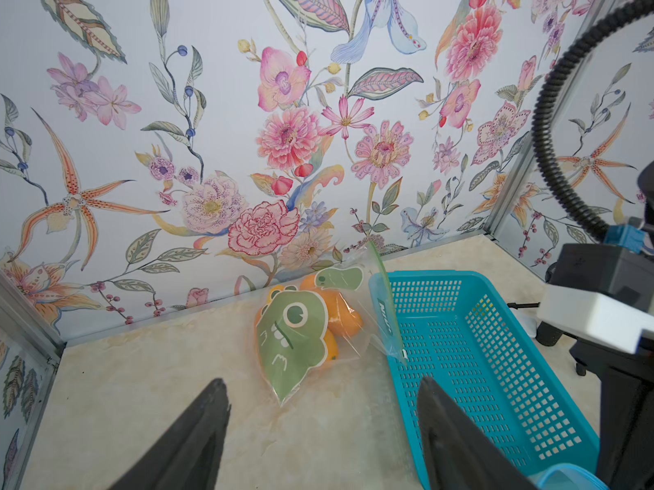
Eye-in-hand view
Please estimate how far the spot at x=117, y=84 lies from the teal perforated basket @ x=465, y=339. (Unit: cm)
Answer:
Looks like 73.5 cm.
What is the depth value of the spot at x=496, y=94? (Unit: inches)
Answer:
Approximately 25.3 in.
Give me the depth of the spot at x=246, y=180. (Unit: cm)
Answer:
Approximately 51.1 cm.
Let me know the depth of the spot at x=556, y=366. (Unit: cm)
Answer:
Its depth is about 56.9 cm.
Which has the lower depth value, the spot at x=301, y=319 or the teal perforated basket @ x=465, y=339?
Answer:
It's the spot at x=301, y=319.
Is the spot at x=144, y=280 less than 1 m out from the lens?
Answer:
yep
